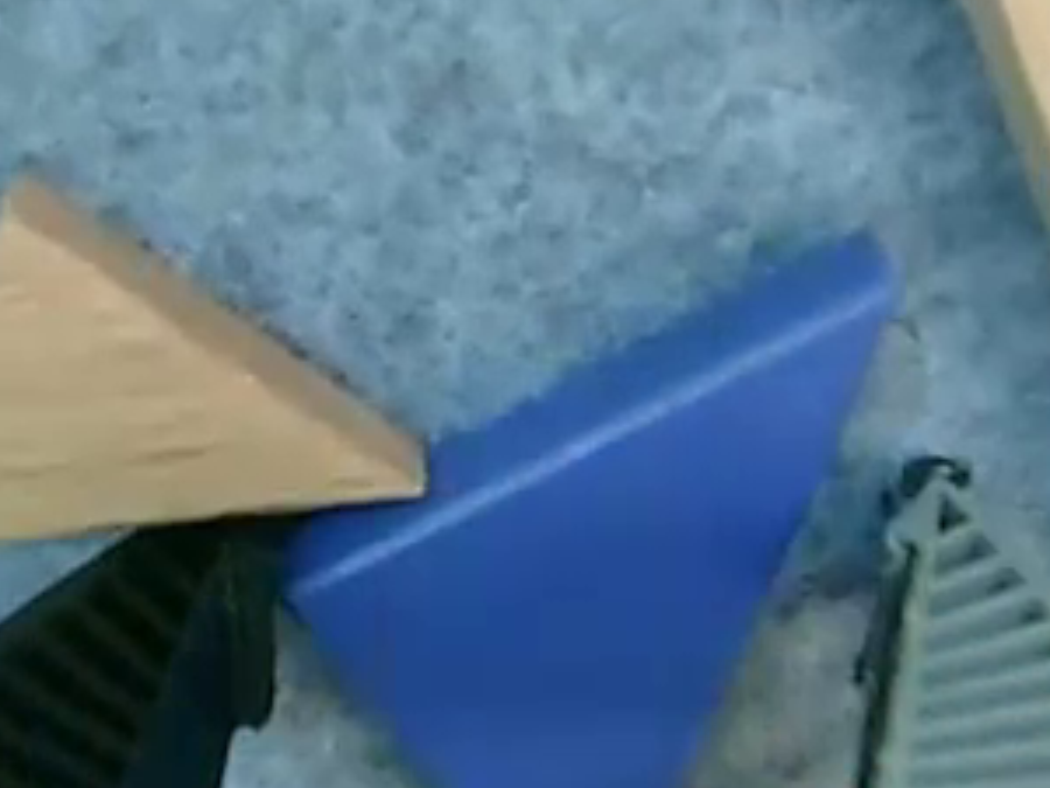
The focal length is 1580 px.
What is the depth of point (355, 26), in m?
0.100
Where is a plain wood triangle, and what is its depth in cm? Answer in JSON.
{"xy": [68, 390], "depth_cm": 10.0}
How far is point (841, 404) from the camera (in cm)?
10.5
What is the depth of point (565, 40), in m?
0.101
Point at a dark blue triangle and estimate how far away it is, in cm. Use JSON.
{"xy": [544, 625], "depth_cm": 11.3}
